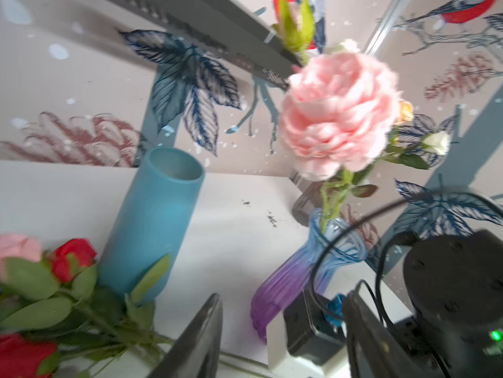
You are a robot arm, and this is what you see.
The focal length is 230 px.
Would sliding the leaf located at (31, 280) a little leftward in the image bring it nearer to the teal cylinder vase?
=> no
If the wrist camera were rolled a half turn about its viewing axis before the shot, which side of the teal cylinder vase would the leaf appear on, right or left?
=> right
